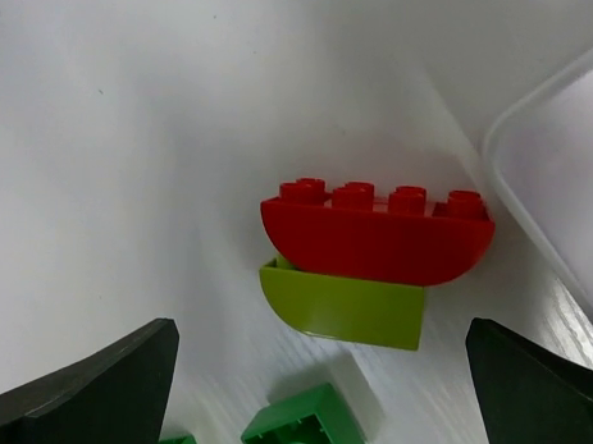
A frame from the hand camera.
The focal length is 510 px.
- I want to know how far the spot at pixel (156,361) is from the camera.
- About 13.1 centimeters
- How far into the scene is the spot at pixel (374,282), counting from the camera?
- About 13.6 centimeters
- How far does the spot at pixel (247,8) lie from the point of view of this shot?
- About 16.5 centimeters
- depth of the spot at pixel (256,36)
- About 16.5 centimeters
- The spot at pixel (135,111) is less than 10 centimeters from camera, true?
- No
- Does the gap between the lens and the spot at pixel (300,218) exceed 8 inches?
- No
